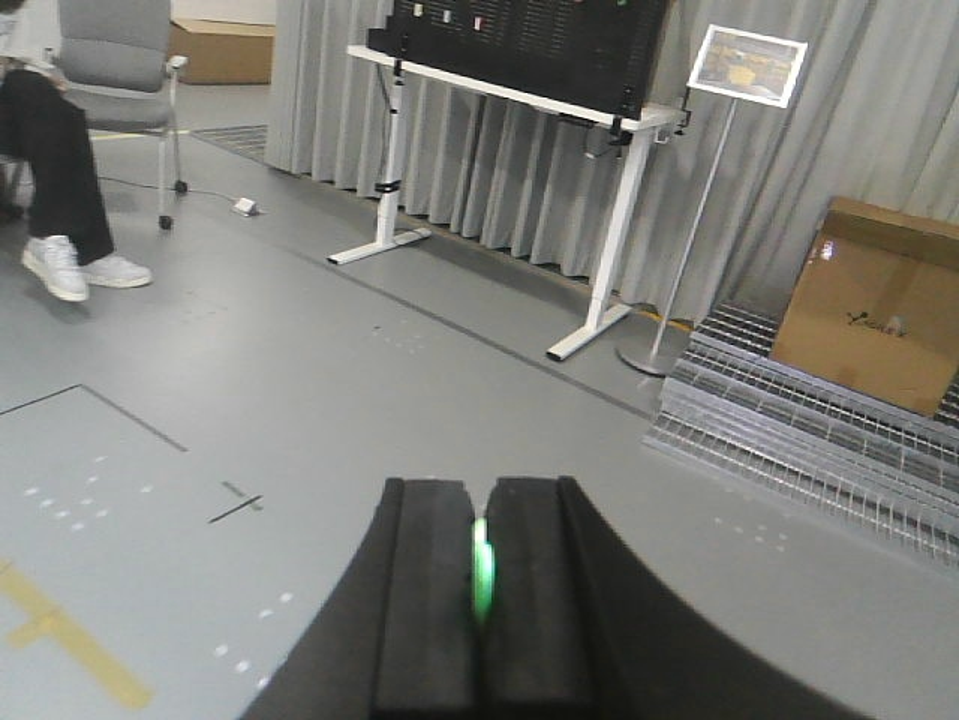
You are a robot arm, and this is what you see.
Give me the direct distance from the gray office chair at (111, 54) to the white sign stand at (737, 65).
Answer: 96.3in
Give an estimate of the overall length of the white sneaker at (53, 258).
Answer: 9.4in
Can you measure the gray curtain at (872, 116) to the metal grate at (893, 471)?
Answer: 49.5in
